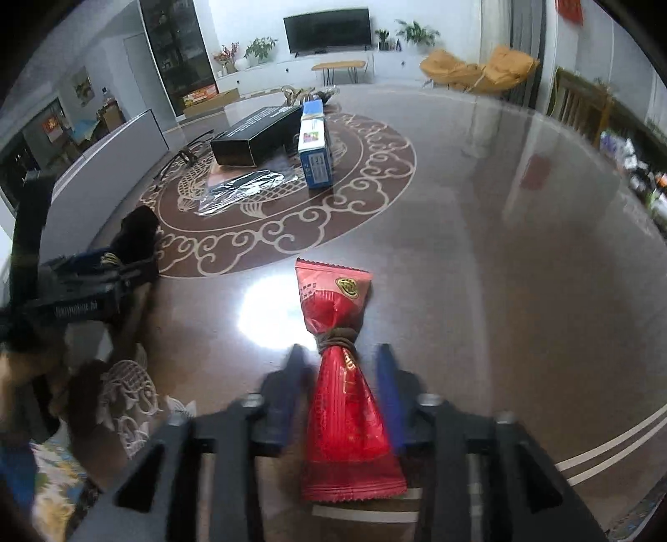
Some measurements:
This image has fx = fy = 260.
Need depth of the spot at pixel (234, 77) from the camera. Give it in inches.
Close to 80.3 in.

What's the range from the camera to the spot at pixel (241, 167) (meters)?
Roughly 0.234 m from the viewpoint.

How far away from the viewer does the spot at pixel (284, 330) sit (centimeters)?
Depth: 13.4 cm.

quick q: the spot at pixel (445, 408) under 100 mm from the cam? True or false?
true

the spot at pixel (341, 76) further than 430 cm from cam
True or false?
false

